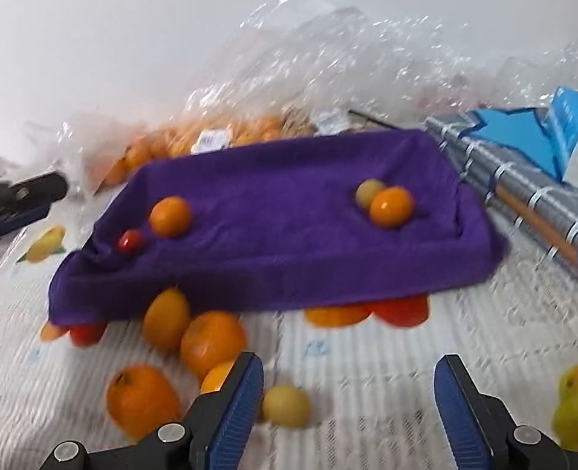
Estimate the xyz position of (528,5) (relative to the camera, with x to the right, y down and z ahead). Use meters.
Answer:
(0.348, -0.374, 0.409)

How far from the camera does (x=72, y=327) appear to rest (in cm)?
27.3

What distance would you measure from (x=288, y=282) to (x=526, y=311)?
0.527 ft

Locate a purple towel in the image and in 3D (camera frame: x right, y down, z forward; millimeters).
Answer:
[281,224], at (-7, -9, 325)

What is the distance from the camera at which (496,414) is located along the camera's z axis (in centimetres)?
7.2

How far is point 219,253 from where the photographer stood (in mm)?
309

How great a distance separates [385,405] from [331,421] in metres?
0.030

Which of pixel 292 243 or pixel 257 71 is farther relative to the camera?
pixel 257 71

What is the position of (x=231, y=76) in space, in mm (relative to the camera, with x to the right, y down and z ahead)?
(-89, -230, 506)

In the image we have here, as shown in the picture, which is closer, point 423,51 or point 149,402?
point 149,402

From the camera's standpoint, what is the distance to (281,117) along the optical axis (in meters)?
0.482

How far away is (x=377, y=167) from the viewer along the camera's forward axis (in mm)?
363

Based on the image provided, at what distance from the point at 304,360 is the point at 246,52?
0.447 m

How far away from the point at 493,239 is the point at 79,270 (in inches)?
13.20

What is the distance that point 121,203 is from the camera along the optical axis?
0.366 meters

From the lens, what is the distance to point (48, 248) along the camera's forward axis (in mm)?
391

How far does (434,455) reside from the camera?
5.84 inches

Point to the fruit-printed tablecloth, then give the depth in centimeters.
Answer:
(372, 460), 15.4 centimeters
